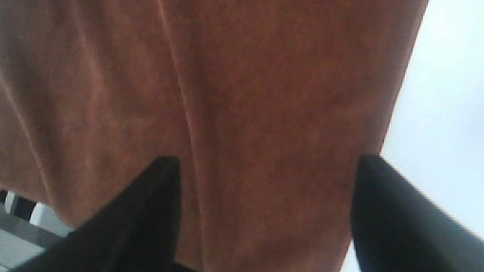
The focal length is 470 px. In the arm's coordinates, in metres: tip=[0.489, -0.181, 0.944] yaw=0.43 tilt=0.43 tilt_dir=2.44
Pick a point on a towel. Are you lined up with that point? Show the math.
Towel: pixel (228, 27)
Going straight down, the gripper lands at: (316, 122)
Error right in the image ≈ -0.061 m
Error up in the image ≈ 0.064 m
Image right, in the arm's axes = (cos(yaw), sin(yaw)) = (cos(0.43), sin(0.43)) = (0.909, 0.417)
Image up, in the arm's axes = (-sin(yaw), cos(yaw)) = (-0.417, 0.909)
Move = error right * image right + error up * image up = -0.061 * (0.909, 0.417) + 0.064 * (-0.417, 0.909) = (-0.082, 0.033) m
New position = tip + move = (0.489, -0.181) + (-0.082, 0.033) = (0.407, -0.148) m
Length of the move = sqrt((-0.082)^2 + 0.033^2) = 0.088 m
Lined up (within 0.02 m)? 0.088 >= 0.02, so no
